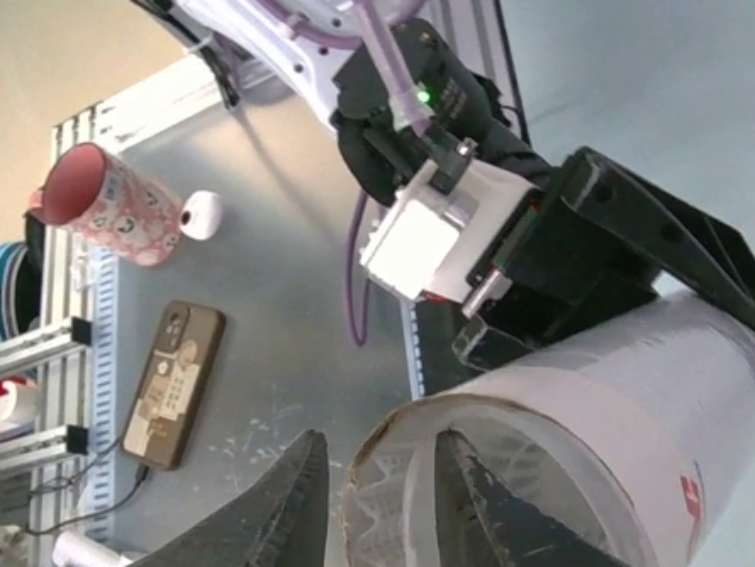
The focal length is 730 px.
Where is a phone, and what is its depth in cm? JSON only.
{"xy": [194, 323], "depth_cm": 72.7}
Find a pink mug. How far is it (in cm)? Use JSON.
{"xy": [99, 199], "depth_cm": 68.5}
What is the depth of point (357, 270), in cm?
66.4
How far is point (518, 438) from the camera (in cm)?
13.6
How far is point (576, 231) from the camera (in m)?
0.303
